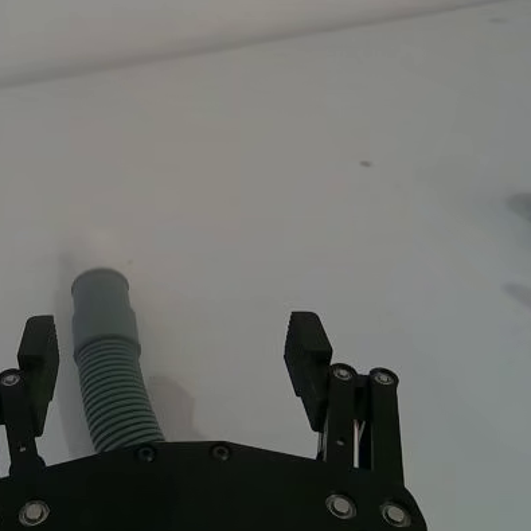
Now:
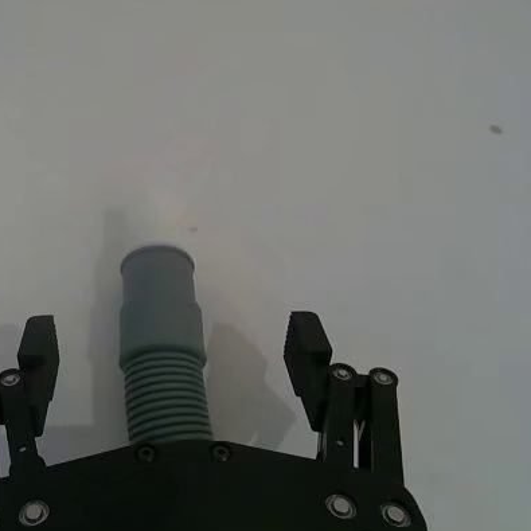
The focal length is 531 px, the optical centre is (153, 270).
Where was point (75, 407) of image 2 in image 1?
hidden
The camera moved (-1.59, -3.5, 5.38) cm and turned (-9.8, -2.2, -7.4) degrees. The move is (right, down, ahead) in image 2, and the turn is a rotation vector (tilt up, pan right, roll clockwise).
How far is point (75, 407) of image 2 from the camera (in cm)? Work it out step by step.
Match in image 1: hidden, so can't triangulate
Depth ≈ 17.3 cm
